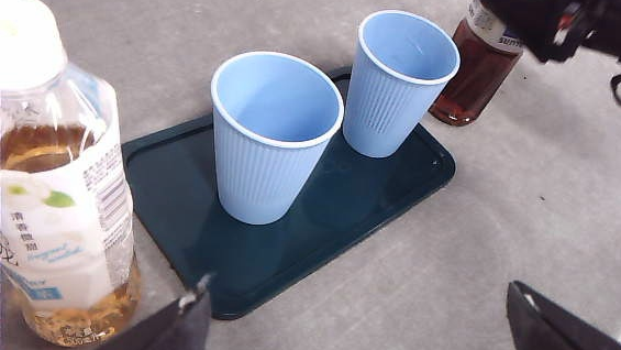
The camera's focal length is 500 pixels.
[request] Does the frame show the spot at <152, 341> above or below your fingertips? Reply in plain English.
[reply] In the frame, the spot at <152, 341> is below the fingertips.
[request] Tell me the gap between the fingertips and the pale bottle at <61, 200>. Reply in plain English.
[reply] It measures 135 millimeters.
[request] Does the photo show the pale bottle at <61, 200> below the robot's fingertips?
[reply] No.
